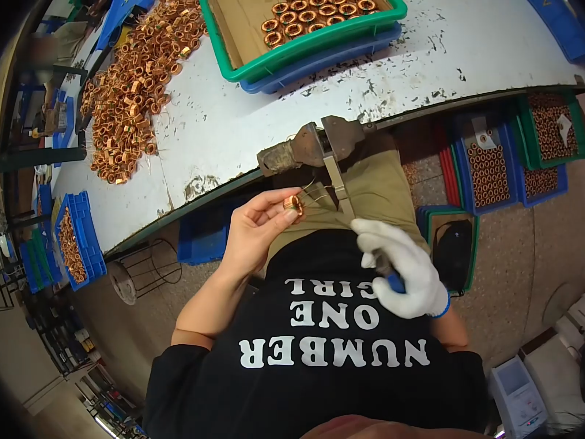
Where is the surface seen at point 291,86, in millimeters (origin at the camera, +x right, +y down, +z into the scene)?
(-4, -210, 313)

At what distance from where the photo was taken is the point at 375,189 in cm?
47.2

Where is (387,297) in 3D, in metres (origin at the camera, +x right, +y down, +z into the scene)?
(0.105, 0.088, 0.224)

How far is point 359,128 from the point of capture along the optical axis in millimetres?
241

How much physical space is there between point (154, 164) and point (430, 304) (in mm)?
560

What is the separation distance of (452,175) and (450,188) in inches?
3.28

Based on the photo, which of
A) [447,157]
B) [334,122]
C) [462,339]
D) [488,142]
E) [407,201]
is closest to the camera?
[334,122]

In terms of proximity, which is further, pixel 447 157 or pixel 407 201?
pixel 447 157

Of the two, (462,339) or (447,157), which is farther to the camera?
(447,157)

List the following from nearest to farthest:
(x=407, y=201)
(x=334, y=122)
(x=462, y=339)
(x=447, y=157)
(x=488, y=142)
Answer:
(x=334, y=122)
(x=462, y=339)
(x=407, y=201)
(x=488, y=142)
(x=447, y=157)

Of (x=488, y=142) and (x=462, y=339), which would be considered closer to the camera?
(x=462, y=339)

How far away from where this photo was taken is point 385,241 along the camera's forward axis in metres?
0.208

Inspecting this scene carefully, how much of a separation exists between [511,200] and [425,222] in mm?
416

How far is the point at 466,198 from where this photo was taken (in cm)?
66.2

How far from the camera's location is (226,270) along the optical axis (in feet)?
0.890

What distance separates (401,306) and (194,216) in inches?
45.54

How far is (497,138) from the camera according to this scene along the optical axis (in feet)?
1.803

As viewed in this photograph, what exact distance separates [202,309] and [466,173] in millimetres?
872

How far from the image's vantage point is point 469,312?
94.8cm

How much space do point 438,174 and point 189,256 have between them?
4.262ft

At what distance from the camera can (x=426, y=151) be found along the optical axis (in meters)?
0.946

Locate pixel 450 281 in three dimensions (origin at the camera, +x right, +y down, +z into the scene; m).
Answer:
(0.681, 0.272, 0.768)

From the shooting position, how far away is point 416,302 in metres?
0.212
